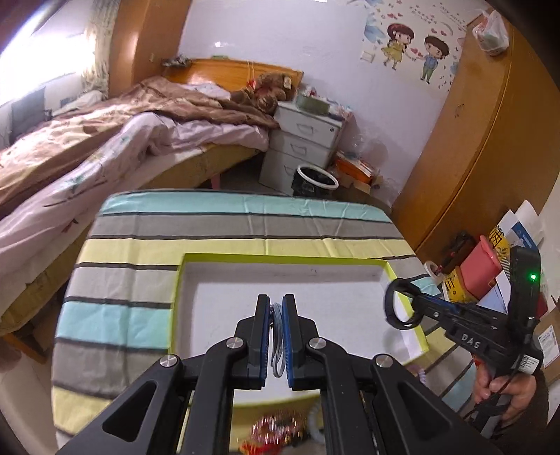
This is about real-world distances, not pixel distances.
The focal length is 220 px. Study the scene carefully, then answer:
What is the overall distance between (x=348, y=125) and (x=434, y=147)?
648mm

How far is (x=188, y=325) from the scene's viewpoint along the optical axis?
7.49 inches

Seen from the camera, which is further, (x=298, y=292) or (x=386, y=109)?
(x=386, y=109)

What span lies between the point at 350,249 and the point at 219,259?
0.22 metres

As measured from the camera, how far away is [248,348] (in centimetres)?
7.4

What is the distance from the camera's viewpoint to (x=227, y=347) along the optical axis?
0.232 ft

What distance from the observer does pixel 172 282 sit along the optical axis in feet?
0.72

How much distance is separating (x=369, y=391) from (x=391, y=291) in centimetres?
16.9

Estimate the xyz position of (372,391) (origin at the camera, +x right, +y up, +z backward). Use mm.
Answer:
(32, -50, -56)

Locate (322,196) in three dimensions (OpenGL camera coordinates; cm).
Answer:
(23.7, 25.7, -109.9)

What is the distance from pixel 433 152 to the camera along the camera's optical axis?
1.02 metres

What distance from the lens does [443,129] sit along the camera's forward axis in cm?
91.6

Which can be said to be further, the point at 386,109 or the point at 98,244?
the point at 386,109

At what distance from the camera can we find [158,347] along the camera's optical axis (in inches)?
6.46

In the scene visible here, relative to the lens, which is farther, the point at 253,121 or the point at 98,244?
the point at 253,121

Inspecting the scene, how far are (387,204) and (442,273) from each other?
908 mm

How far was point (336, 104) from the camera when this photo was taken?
1256 millimetres

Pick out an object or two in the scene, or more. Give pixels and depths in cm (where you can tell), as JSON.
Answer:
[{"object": "black wristband", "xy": [394, 304]}, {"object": "thin silver wire bangle", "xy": [277, 341]}, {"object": "tray", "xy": [242, 259], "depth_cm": 23.8}]
